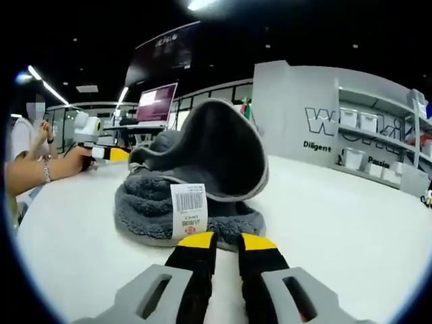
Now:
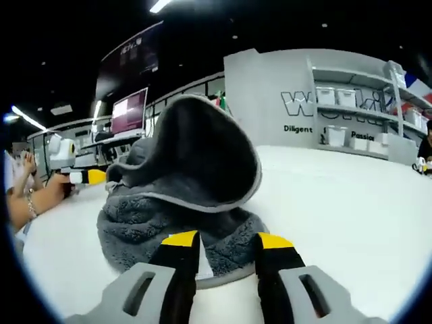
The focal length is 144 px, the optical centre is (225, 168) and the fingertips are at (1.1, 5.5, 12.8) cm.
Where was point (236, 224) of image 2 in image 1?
[238, 215]
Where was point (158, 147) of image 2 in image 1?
[183, 140]
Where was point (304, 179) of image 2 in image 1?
[311, 191]
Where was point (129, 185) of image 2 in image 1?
[150, 168]
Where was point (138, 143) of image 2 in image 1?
[164, 133]
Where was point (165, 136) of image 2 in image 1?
[191, 132]
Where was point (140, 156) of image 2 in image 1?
[164, 145]
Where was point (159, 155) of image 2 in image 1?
[183, 147]
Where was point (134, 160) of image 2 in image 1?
[158, 147]
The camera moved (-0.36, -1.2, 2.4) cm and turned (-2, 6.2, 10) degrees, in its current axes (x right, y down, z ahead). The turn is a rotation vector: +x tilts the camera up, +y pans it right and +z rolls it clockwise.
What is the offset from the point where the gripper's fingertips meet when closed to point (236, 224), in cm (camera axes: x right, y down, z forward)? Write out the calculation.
Match in image 1: (238, 215)
Lens distortion: too large to triangulate
Depth: about 13.1 cm
Right of the camera: about 1.1 cm
Down from the camera: about 5.4 cm
From the fingertips = (right, down, depth) - fingertips = (1.1, 5.4, 13.1) - (1.1, 5.5, 12.8) = (0.0, -0.1, 0.3) cm
Would the fingertips close on that exact spot? yes
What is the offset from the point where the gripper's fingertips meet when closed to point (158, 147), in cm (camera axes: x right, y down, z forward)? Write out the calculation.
Match in image 1: (183, 140)
Lens distortion: small
With the camera's turn undone = (183, 140) rotated by (2, -6.2, -10) degrees = (160, 143)
Parallax in y = 143 - 147 = -4 px, too small to triangulate
Depth: about 15.6 cm
Right of the camera: about -7.8 cm
Down from the camera: about -2.5 cm
From the fingertips = (right, down, depth) - fingertips = (-7.8, -2.5, 15.6) - (1.1, 5.5, 12.8) = (-8.9, -8.0, 2.8) cm
Would the fingertips close on that exact spot? no
